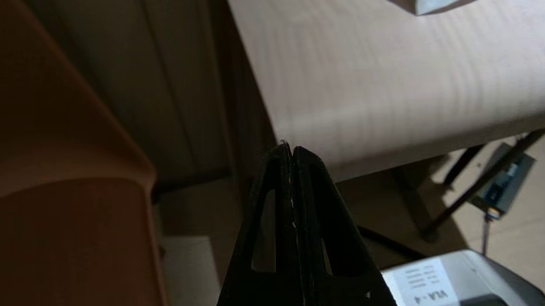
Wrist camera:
- Locate the table with one point.
- (x=409, y=89)
- So how far is the spot at (x=442, y=270) from the spot at (x=106, y=209)? Use a full sentence.
- The 3D distance between the spot at (x=442, y=270) and the spot at (x=106, y=209) comes to 0.652 m.
- Where along the depth axis is the spot at (x=277, y=31), counting from the camera? Use a full sentence.
- Along the camera's viewing axis, the spot at (x=277, y=31) is 0.353 m out.
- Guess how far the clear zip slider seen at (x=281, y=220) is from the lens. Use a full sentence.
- The camera can't see the clear zip slider from here.
